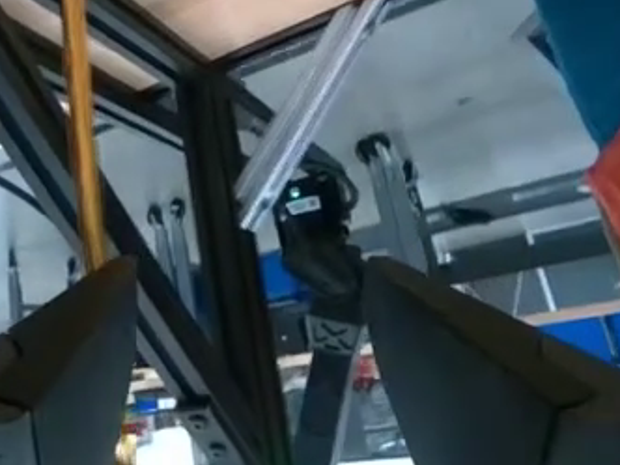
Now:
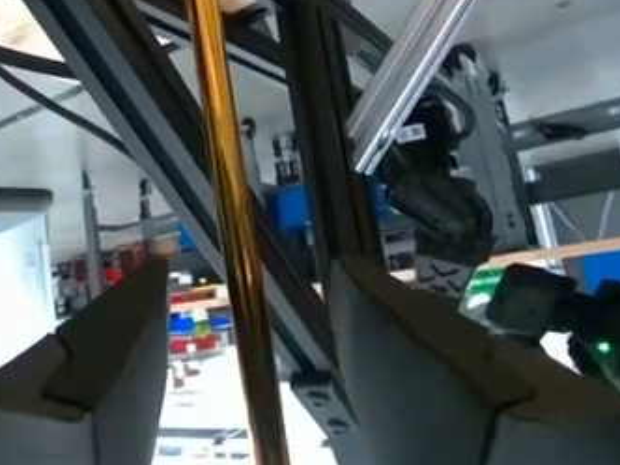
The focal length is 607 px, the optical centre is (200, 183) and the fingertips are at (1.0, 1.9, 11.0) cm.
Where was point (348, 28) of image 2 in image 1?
[240, 106]
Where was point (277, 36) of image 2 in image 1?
[176, 110]
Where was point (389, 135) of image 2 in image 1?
[272, 196]
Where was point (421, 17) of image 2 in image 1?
[298, 97]
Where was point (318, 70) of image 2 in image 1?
[211, 139]
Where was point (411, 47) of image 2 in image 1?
[291, 119]
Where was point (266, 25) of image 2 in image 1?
[169, 101]
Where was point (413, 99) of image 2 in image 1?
[292, 165]
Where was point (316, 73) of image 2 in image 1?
[209, 142]
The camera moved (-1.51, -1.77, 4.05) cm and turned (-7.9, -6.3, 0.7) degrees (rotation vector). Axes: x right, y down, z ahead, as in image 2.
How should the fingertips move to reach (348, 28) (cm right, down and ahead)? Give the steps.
Same point in image 1: (240, 106)
Lens distortion: small
Without the rotation = (240, 106) rotated by (7.9, 6.3, -0.7) degrees = (308, 16)
Disparity in x = 308 - 348 = -40 px
Pixels from centre = 308 - 200 = 108 px
Depth = (focal length × move right - pixels from centre × move ahead) / disparity = (607 × (-1.51) - 108 × 4.05) / (-40) = (-916.57 - 437.4) / (-40) = -1353.97 / (-40) = 33.8 cm
Right of the camera = (x - centre x) × depth / focal length = (348 - 200) × 33.8 / 607 = 8.2 cm
Down from the camera = (y - centre y) × depth / focal length = (28 - 183) × 33.8 / 607 = -8.6 cm
Offset = (right, down, depth) - fingertips = (8.2, -8.6, 33.8) - (1.0, 1.9, 11.0) = (7.2, -10.5, 22.8) cm
Would the fingertips close on that exact spot? no
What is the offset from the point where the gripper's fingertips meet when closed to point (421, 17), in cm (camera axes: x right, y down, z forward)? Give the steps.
Same point in image 1: (298, 97)
Lens distortion: small
Without the rotation = (298, 97) rotated by (7.9, 6.3, -0.7) degrees = (371, 4)
Disparity in x = 371 - 421 = -50 px
Pixels from centre = 371 - 200 = 171 px
Depth = (focal length × move right - pixels from centre × move ahead) / disparity = (607 × (-1.51) - 171 × 4.05) / (-50) = (-916.57 - 692.55) / (-50) = -1609.12 / (-50) = 32.2 cm
Right of the camera = (x - centre x) × depth / focal length = (421 - 200) × 32.2 / 607 = 11.7 cm
Down from the camera = (y - centre y) × depth / focal length = (17 - 183) × 32.2 / 607 = -8.8 cm
Offset = (right, down, depth) - fingertips = (11.7, -8.8, 32.2) - (1.0, 1.9, 11.0) = (10.7, -10.7, 21.2) cm
Would the fingertips close on that exact spot? no
